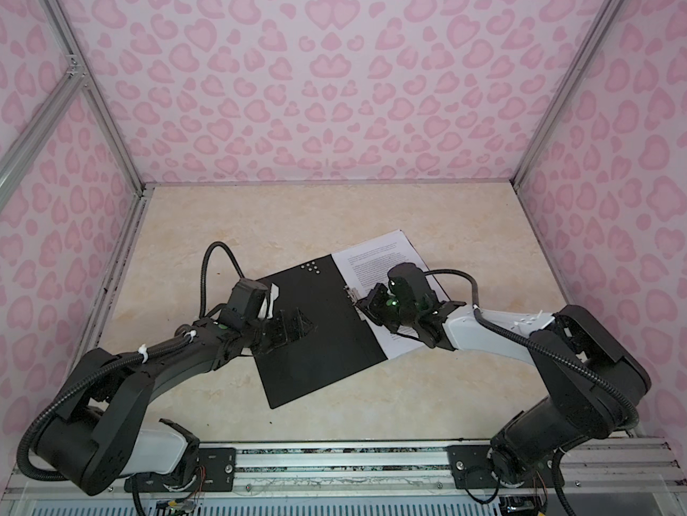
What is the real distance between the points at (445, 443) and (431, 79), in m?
0.83
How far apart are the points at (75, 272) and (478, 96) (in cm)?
111.6
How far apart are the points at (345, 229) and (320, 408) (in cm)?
47.5
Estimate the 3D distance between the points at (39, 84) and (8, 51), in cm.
9.3
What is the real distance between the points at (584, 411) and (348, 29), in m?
0.83
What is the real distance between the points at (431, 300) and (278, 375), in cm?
37.1
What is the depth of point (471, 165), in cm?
122.4
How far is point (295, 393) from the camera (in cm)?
83.3
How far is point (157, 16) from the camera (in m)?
0.89
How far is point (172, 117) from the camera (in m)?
1.09
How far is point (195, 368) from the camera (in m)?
0.59
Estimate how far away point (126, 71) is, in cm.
98.3
